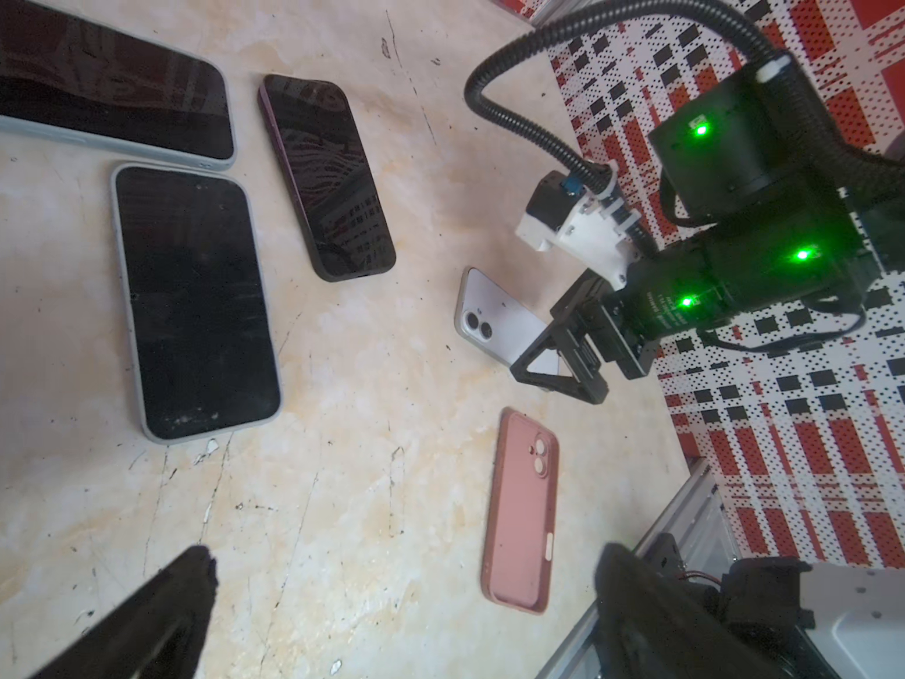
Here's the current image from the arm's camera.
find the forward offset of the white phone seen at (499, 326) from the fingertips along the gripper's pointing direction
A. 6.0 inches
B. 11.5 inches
B. 11.5 inches

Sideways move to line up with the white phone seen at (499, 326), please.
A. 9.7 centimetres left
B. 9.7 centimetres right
B. 9.7 centimetres right

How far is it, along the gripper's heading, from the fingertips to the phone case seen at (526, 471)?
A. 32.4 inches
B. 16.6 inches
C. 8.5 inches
C. 8.5 inches

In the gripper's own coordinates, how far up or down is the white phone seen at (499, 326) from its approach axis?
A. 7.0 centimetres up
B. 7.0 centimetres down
B. 7.0 centimetres down

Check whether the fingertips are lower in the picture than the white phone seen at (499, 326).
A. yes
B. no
A. yes

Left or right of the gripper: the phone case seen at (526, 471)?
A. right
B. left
A. right

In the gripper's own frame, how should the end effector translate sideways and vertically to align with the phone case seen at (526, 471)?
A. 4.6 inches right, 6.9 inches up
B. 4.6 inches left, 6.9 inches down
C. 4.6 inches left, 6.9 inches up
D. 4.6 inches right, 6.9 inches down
D. 4.6 inches right, 6.9 inches down

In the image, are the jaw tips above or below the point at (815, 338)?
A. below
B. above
A. below

